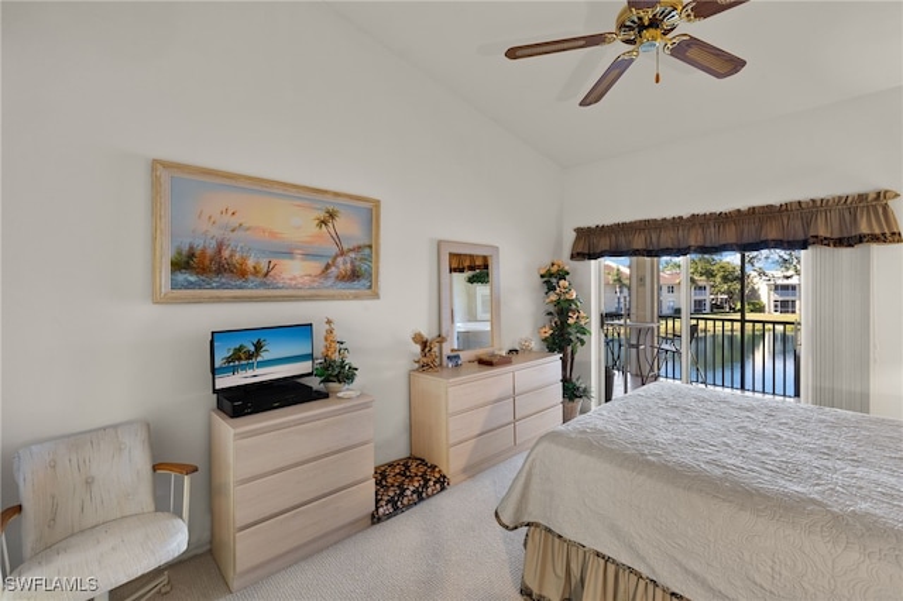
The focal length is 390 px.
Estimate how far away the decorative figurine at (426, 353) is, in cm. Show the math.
Endpoints: (421, 332), (421, 371)
Physical span ≈ 31.8 cm
Span in pixels = 371 - 332 = 39 px
Depth = focal length · physical span / span in pixels = 390 · 31.8 / 39 = 318.0 cm
